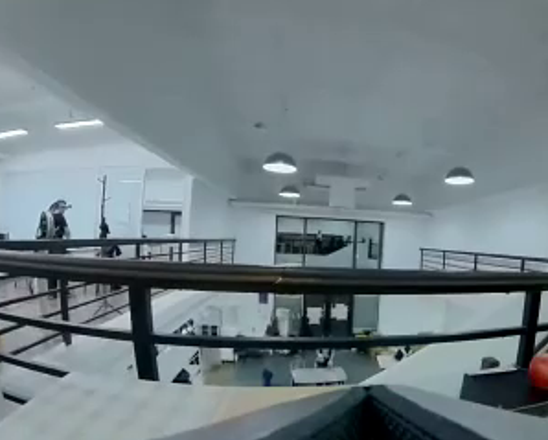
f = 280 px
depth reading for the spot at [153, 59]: 290 cm
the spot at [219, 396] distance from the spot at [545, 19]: 386 cm
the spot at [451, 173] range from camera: 393 cm
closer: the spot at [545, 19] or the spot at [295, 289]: The spot at [295, 289]
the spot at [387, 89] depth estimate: 365 cm
